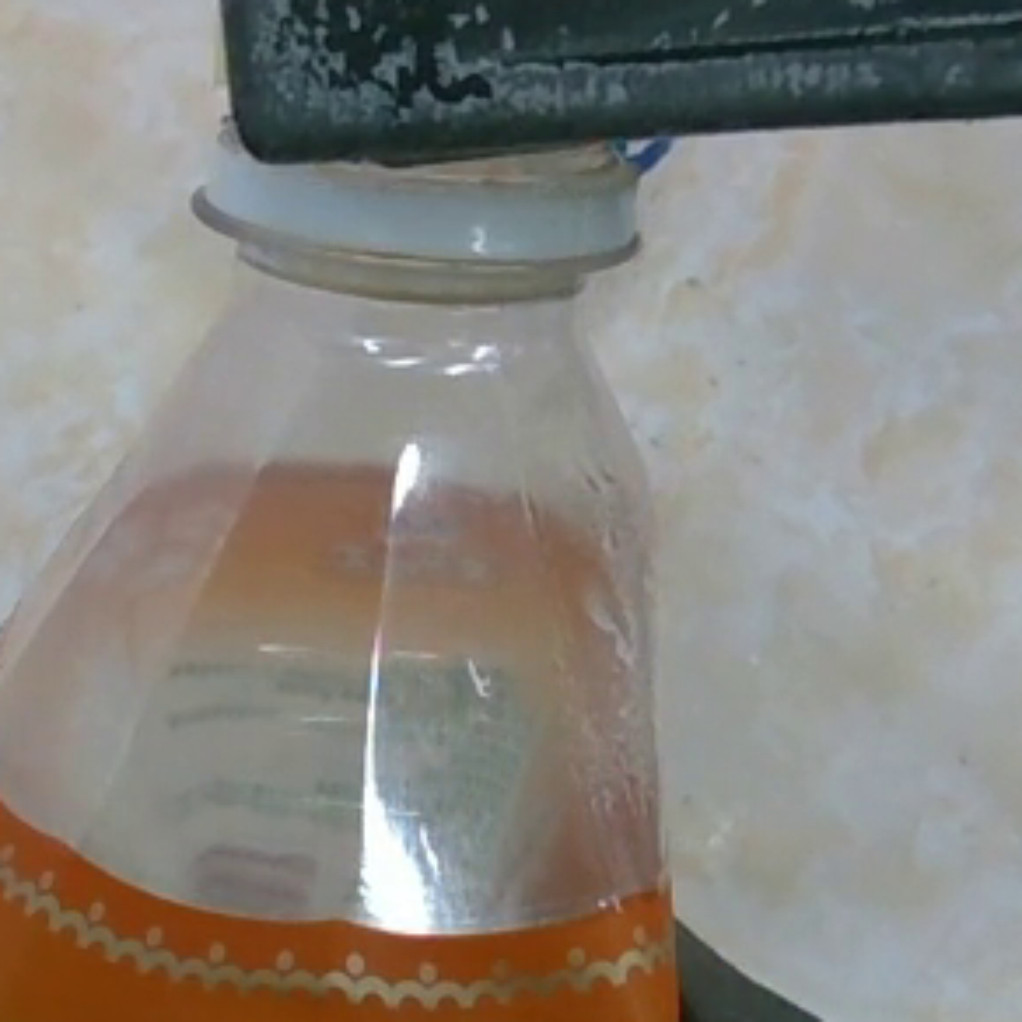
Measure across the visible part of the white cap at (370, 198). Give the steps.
Physical size ≈ 2.9 cm
Edges: (204, 192), (635, 208)
Apparent size = √((635 - 204)² + (208 - 192)²) = 431 px
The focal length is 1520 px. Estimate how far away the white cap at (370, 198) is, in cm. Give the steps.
Depth = focal length × physical size / apparent size = 1520 × 2.9 / 431 = 10.2 cm
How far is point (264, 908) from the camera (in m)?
0.091
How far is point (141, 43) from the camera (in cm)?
47.3
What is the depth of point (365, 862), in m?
0.092
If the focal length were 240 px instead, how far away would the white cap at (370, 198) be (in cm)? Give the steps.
Depth = focal length × physical size / apparent size = 240 × 2.9 / 431 = 1.6 cm
